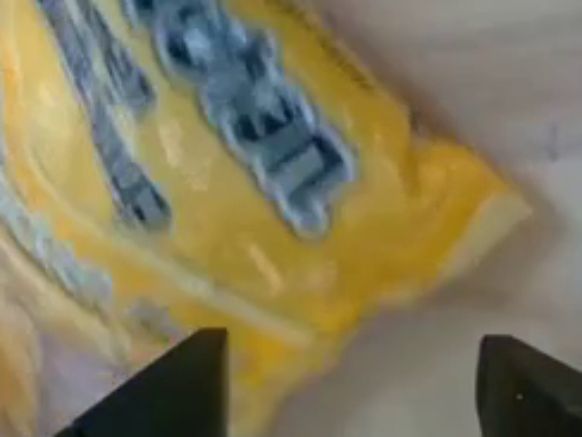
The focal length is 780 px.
Is it point (358, 390) or point (306, 228) that's closer to the camera?
Answer:
Point (306, 228)
Quick check: how far is point (230, 5) from point (487, 407)?
Answer:
7.7 cm
From where the camera stands, is point (487, 407) or point (556, 216) closer?
Answer:
Point (487, 407)
